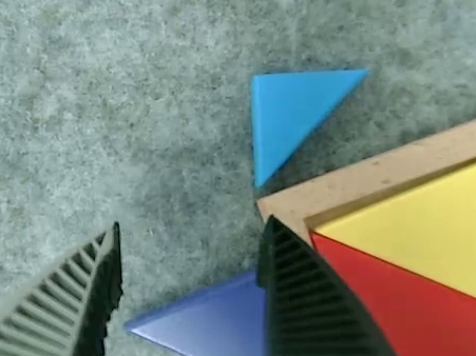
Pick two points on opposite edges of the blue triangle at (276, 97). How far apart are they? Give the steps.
Actual size ~ 2.4 cm
Endpoints: (253, 76), (313, 131)
Size in pixels = sqrt((313 - 253)**2 + (131 - 76)**2) = 81 px
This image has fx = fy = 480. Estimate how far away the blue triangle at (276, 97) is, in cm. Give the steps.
Distance from the camera = focal length * actual size / size in pixels = 480 * 2.4 / 81 = 14.2 cm
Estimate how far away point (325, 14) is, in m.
0.156
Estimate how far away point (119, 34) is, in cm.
16.2
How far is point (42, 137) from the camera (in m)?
0.163
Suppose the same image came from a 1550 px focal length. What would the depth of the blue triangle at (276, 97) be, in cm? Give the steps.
Distance from the camera = focal length * actual size / size in pixels = 1550 * 2.4 / 81 = 45.9 cm
